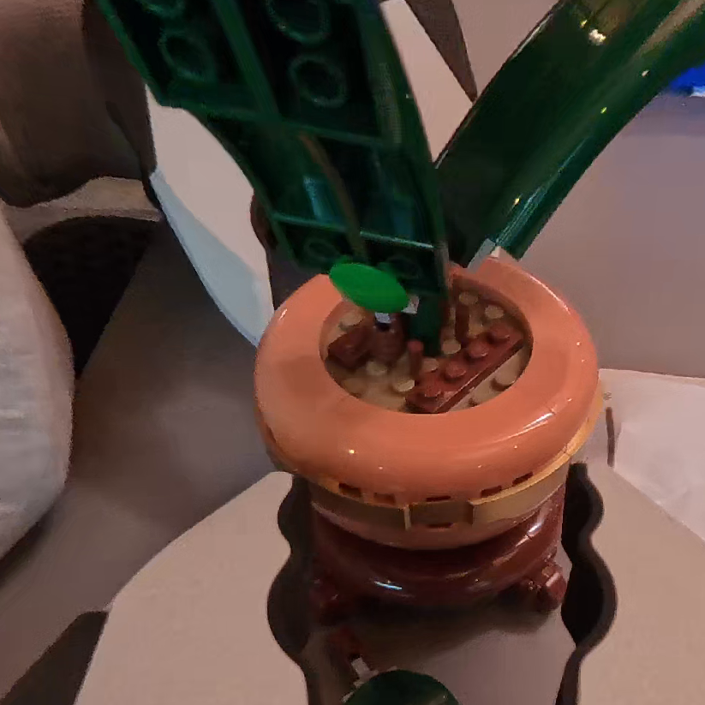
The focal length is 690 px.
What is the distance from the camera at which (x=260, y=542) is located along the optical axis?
0.102 m

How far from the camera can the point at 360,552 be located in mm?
163

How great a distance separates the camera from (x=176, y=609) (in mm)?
89

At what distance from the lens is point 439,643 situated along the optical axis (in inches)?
6.95

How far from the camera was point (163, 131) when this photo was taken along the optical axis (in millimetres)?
210

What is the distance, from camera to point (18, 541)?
0.216m
